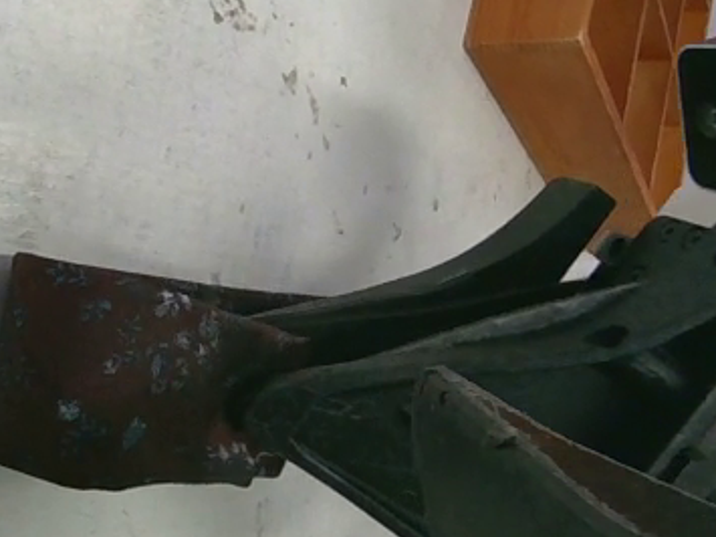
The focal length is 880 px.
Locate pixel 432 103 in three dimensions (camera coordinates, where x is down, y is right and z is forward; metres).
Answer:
(-0.066, 0.028, 0.362)

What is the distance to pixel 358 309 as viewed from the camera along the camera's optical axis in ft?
0.766

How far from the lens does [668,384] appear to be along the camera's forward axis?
202mm

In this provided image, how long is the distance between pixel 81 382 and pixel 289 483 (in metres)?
0.148

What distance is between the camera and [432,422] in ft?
0.457

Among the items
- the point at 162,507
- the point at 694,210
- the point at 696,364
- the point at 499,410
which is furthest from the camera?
the point at 694,210

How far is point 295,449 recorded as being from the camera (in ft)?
0.636

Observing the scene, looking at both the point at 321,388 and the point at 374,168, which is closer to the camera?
the point at 321,388

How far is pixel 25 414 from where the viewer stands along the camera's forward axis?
0.506 feet

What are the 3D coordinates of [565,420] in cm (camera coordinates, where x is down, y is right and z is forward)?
(3.4, 4.4, 20.3)

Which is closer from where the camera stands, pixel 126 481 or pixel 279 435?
pixel 126 481

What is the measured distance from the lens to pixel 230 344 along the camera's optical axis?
190 millimetres

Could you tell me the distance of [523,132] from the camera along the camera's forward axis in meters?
0.451

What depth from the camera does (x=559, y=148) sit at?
463mm

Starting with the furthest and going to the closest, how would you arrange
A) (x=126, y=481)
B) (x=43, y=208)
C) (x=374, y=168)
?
(x=374, y=168) > (x=43, y=208) > (x=126, y=481)

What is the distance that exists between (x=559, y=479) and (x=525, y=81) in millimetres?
328

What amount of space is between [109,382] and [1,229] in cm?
4.4

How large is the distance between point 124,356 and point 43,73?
0.218 feet

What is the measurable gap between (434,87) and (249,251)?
0.461 feet

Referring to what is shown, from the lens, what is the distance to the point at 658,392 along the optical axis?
0.665 ft

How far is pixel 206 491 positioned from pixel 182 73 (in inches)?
4.62

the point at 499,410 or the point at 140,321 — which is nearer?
the point at 499,410

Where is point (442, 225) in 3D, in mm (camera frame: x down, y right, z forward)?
(-18, 34, 383)
